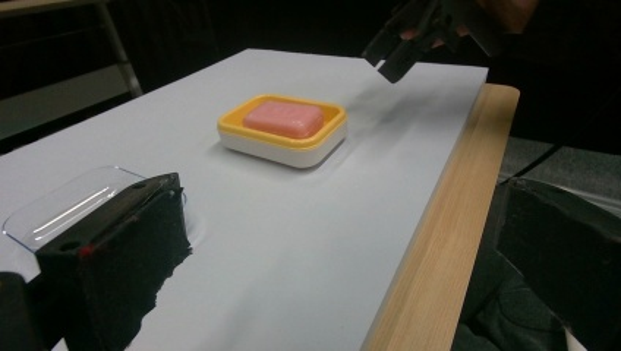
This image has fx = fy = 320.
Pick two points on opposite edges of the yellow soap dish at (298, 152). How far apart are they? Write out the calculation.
Real size ≈ 13.7 cm
Opposite edges: (220, 120), (341, 140)
Apparent size = √((341 - 220)² + (140 - 120)²) = 123 px
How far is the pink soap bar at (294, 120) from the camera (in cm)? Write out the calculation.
Real size ≈ 8.1 cm
Opposite edges: (247, 114), (321, 124)
Apparent size = √((321 - 247)² + (124 - 114)²) = 75 px
Depth = focal length · real size / apparent size = 320 · 8.1 / 75 = 34.6 cm
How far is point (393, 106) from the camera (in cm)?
42.5
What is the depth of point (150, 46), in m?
1.902
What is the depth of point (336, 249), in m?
0.237
